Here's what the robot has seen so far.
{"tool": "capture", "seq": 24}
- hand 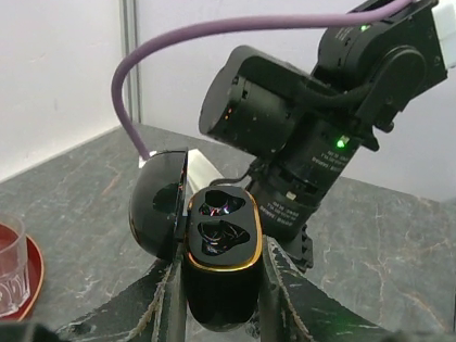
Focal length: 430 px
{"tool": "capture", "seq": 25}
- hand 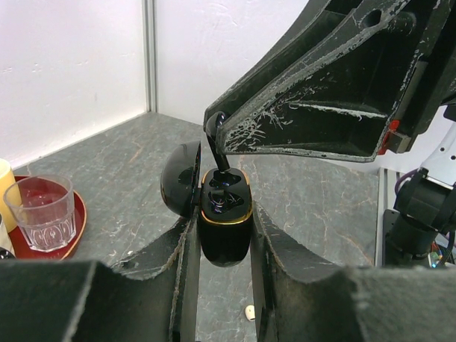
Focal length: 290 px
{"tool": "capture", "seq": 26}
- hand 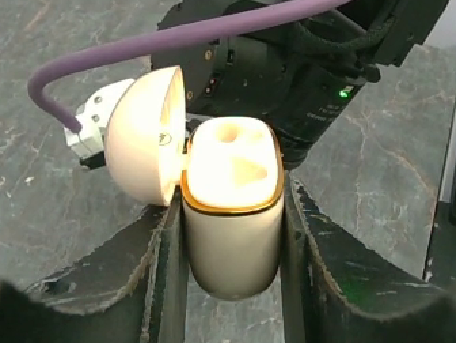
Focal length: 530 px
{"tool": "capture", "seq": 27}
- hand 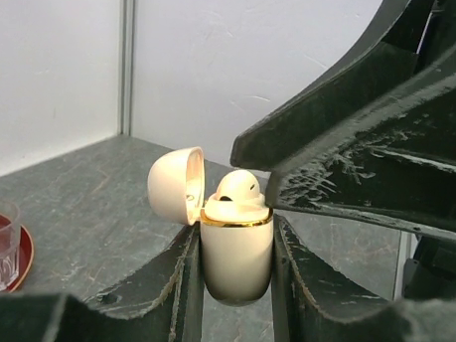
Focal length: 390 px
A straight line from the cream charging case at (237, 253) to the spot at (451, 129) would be 8.3 cm long.
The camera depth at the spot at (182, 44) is 91.8 cm.
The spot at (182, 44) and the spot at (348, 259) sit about 61.0 cm from each other.
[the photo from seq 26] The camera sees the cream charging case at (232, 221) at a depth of 11.1 cm.
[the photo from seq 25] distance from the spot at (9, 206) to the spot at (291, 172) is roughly 54.6 cm
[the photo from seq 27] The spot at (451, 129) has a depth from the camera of 12.6 cm.
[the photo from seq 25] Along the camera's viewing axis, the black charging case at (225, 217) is 11.7 cm out.
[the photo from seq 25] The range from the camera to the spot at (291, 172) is 70.3 cm.
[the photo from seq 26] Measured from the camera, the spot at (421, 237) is 48.7 cm away.
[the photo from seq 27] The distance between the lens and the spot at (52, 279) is 50.1 cm.
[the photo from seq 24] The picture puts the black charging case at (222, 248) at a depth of 11.9 cm.
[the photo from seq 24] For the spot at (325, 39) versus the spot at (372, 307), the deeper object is the spot at (372, 307).
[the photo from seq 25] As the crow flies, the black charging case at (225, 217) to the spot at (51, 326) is 8.9 cm.
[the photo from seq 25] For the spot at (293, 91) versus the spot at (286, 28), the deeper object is the spot at (286, 28).
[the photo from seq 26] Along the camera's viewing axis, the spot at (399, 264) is 46.2 cm out.
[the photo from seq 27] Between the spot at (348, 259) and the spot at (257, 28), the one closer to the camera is the spot at (348, 259).
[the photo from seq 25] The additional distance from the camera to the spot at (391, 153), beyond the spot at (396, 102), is 61.1 cm.
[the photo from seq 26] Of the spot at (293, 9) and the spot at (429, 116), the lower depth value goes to the spot at (293, 9).
